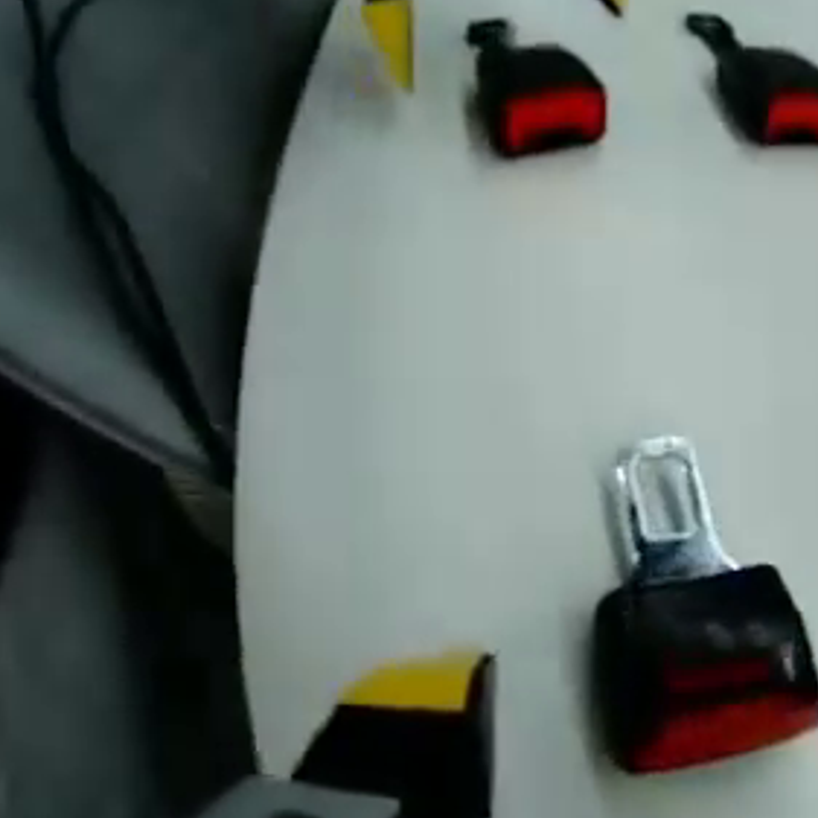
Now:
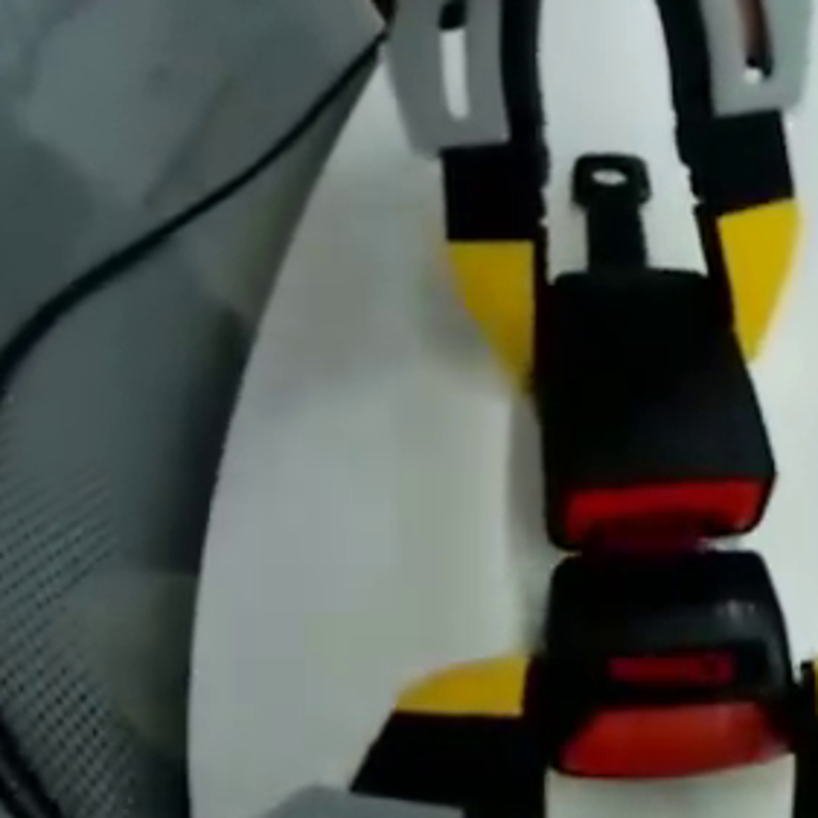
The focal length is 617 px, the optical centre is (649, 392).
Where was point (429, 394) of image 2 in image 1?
[407, 122]
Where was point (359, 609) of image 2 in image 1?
[373, 206]
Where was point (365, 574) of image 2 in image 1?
[376, 192]
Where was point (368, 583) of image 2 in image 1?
[378, 195]
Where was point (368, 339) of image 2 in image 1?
[366, 108]
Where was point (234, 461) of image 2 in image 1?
[286, 169]
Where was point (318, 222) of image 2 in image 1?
[321, 70]
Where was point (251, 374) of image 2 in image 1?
[292, 135]
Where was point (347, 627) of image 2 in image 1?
[366, 214]
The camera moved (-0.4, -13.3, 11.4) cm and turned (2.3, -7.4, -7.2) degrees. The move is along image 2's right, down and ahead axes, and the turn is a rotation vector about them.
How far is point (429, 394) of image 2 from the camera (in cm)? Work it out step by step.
In image 1: (407, 122)
Lens distortion: too large to triangulate
Depth: about 16.8 cm
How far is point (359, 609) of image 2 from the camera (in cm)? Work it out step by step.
In image 1: (373, 206)
Lens distortion: too large to triangulate
Depth: about 13.2 cm
